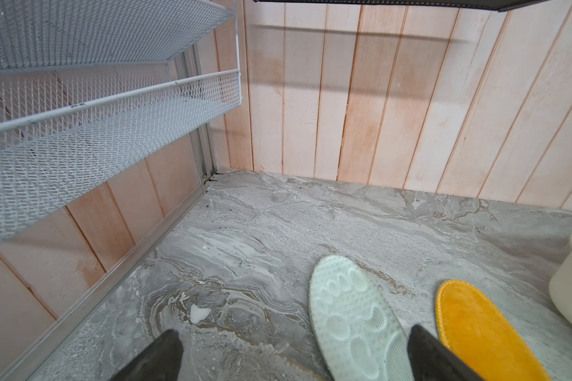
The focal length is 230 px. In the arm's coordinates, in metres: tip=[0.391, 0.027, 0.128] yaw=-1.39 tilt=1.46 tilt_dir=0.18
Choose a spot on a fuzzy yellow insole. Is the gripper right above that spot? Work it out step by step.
Fuzzy yellow insole: at (476, 332)
Going straight down, the gripper lands: below the image
Error right in the image ≈ 0.173 m
Error up in the image ≈ 0.067 m
Image right, in the arm's axes = (cos(yaw), sin(yaw)) = (cos(-1.39), sin(-1.39)) = (0.180, -0.984)
Image up, in the arm's axes = (-sin(yaw), cos(yaw)) = (0.984, 0.180)
Move = error right * image right + error up * image up = 0.173 * (0.180, -0.984) + 0.067 * (0.984, 0.180) = (0.097, -0.158) m
Goal = tip + move = (0.391, 0.027) + (0.097, -0.158) = (0.488, -0.131) m
Distance to move = sqrt(0.097^2 + (-0.158)^2) = 0.185 m
Lined up (within 0.02 m)? 0.185 >= 0.02, so no
